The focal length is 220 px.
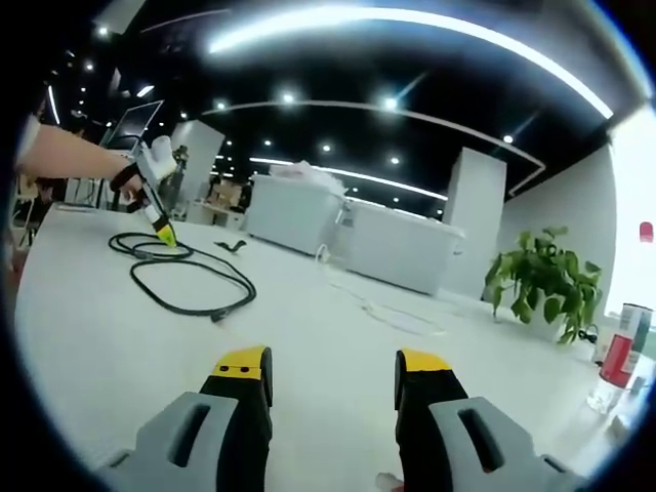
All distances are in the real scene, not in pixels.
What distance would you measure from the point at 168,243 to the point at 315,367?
360 millimetres

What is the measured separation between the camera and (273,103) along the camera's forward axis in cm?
309.1

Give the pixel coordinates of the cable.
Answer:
(194,279)

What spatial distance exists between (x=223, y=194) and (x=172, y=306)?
4.710m

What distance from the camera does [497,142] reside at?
2.062m

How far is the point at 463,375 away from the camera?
0.575 feet

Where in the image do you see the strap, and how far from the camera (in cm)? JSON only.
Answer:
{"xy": [232, 249], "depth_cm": 48.3}

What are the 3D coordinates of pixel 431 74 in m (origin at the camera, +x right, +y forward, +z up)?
(1.074, 1.760, 2.014)

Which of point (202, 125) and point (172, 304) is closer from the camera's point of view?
point (172, 304)

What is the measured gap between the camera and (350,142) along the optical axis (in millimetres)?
4170

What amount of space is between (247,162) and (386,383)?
617.2 centimetres

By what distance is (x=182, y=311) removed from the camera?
15.3cm

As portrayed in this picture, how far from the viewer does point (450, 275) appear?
2.515 metres

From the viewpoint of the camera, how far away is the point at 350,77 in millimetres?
2293

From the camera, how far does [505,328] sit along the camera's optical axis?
42.0 cm

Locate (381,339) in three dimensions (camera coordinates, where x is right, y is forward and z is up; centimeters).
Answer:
(5.2, 24.3, -11.3)

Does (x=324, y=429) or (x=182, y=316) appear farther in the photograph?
(x=182, y=316)

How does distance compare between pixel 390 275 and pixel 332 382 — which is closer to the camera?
pixel 332 382

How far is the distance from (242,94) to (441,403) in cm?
460.3

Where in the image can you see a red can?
(625,349)
